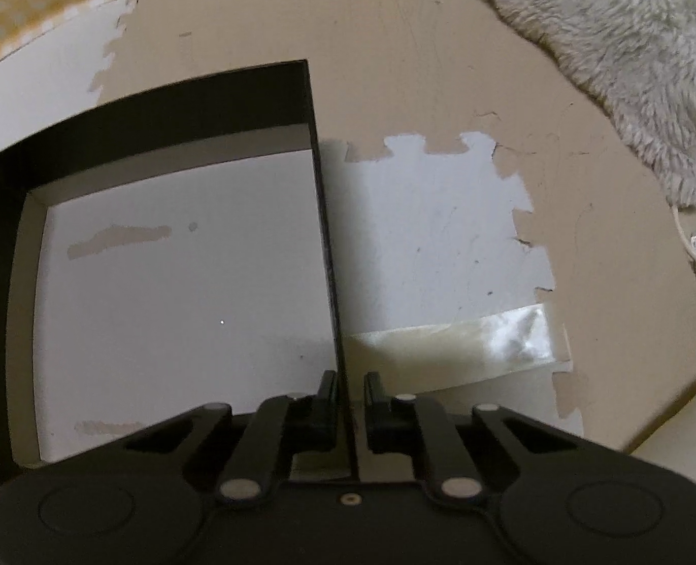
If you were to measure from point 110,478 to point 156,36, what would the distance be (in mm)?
345

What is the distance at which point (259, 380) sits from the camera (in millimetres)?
174

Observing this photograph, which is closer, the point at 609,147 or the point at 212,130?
the point at 212,130

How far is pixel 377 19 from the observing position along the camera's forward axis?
0.25 meters

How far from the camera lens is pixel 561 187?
20.9cm

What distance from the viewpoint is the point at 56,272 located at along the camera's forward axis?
0.19 m

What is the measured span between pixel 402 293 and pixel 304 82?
112mm

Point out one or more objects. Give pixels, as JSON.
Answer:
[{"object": "fluffy rug", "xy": [640, 47]}]

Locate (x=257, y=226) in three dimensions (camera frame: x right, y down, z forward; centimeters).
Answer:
(-4.8, -3.0, 19.6)

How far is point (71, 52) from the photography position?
25.3 centimetres

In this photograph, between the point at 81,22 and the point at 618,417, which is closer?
the point at 618,417

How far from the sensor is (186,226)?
195 millimetres

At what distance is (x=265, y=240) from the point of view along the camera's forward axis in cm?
19.4

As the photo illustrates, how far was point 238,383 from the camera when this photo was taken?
174 millimetres

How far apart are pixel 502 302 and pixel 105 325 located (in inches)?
8.56

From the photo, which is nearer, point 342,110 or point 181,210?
point 181,210

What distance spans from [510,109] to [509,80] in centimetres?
3.2

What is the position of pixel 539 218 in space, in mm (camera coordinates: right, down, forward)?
(114, -39, 203)
